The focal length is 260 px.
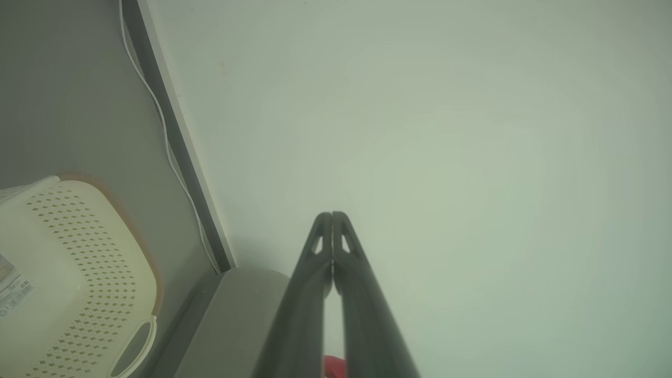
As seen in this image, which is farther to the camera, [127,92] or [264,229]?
[264,229]

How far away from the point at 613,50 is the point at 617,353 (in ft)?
4.384

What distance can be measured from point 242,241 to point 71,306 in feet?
1.694

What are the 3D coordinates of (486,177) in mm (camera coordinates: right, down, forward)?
(434, -68, 743)

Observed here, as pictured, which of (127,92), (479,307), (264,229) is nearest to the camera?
(127,92)

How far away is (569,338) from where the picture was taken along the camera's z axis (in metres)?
1.059

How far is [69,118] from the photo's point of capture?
1.493 feet

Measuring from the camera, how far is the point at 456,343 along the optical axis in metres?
1.158

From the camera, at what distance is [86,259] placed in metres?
0.438

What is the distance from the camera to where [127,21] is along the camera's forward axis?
576 mm

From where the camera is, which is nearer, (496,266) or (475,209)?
(475,209)

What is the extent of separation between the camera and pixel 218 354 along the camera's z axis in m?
0.583

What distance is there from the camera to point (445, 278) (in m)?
0.949

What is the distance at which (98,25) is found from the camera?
1.681 ft

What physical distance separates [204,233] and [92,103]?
50.8 cm

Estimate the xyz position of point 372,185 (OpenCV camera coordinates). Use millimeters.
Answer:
(106, -47, 780)

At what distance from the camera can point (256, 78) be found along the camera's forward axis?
2.120ft

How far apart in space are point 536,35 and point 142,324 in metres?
1.009

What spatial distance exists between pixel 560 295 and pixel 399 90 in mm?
983

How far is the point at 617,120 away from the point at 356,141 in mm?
699

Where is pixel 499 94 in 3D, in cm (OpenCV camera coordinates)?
(40.4, -26.7, 63.2)

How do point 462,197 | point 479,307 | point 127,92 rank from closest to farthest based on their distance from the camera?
1. point 127,92
2. point 462,197
3. point 479,307

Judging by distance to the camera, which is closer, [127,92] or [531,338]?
[127,92]
